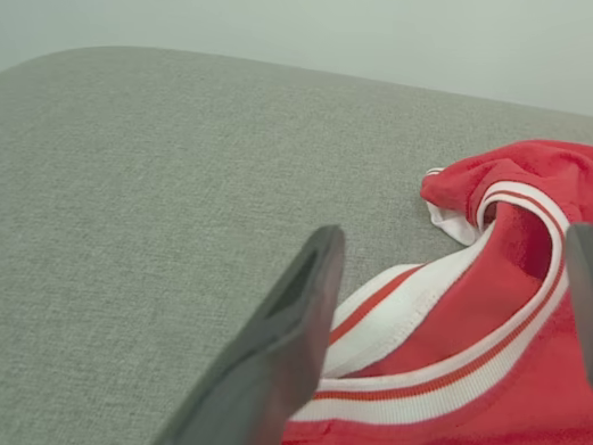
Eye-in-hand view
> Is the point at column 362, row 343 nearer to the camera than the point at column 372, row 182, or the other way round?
the point at column 362, row 343
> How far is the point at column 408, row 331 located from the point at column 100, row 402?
4.2 inches
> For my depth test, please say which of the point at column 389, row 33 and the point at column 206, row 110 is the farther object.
the point at column 389, row 33
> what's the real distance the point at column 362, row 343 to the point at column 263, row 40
19.7 inches
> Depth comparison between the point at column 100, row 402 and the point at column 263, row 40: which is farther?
the point at column 263, row 40
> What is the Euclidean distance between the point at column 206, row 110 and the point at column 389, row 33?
11.0 inches
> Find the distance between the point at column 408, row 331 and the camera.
6.8 inches
